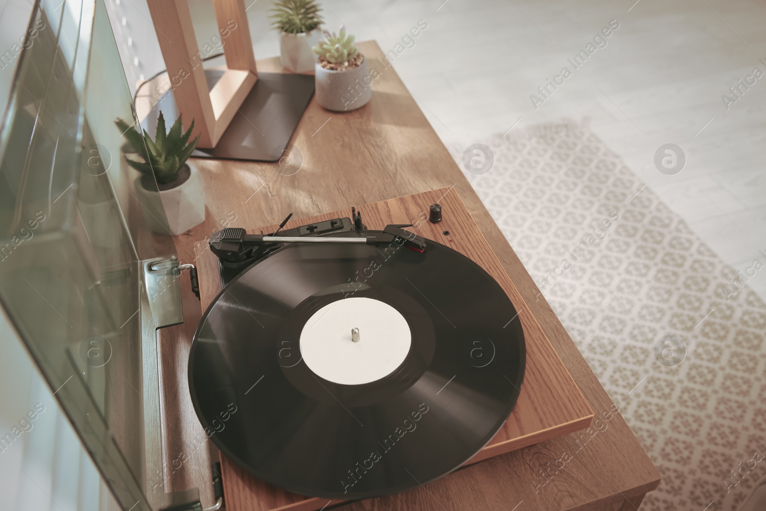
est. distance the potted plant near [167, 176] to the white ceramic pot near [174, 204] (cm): 3
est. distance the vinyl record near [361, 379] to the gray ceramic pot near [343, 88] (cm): 55
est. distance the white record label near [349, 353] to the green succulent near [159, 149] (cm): 35
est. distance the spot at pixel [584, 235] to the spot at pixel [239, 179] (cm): 59
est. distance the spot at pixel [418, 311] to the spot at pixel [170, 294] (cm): 26
